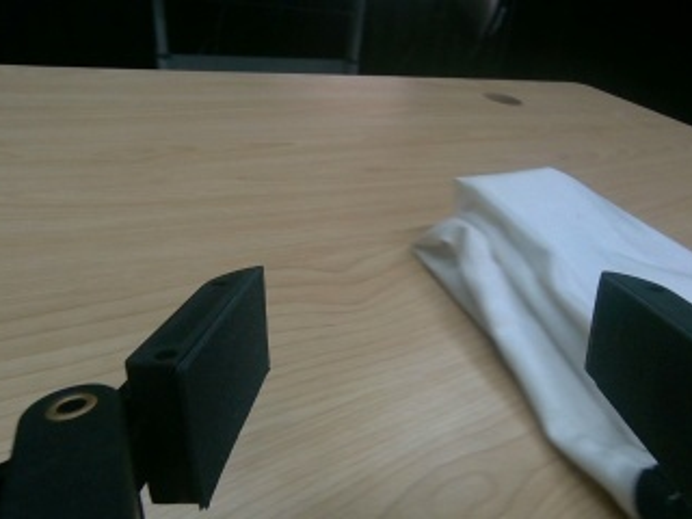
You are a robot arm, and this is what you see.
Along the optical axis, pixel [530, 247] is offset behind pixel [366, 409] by 0.042 m.
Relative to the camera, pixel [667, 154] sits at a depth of 0.467 m.
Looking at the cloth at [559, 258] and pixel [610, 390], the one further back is the cloth at [559, 258].
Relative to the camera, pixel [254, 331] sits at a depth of 0.094 m.
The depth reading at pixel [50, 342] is 0.182 m.
